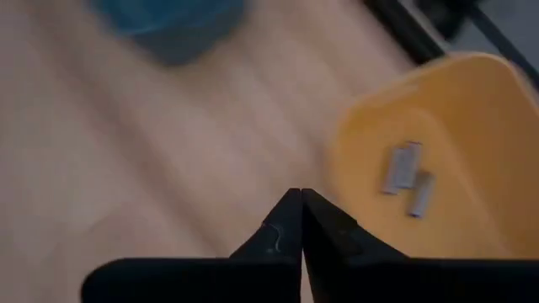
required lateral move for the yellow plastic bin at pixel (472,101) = right
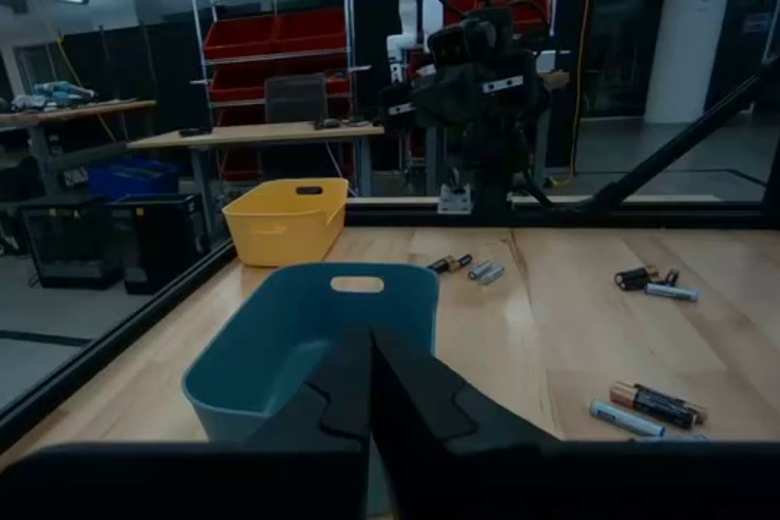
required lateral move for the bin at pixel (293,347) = left
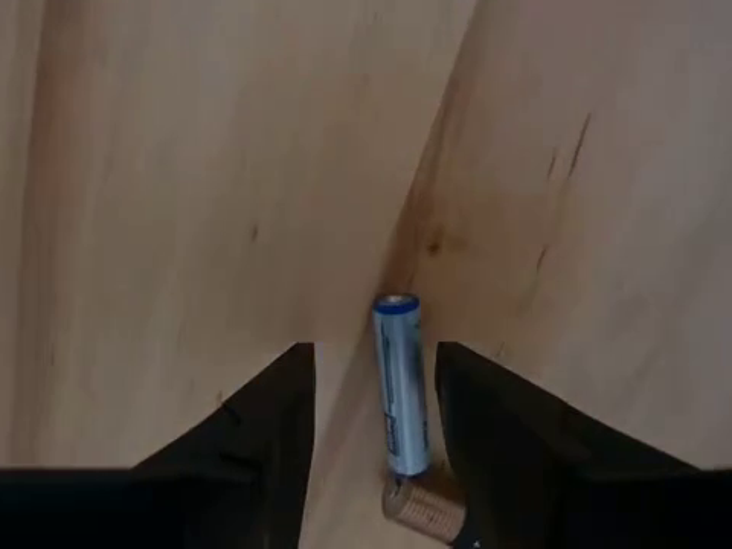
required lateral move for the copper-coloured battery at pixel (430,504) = right
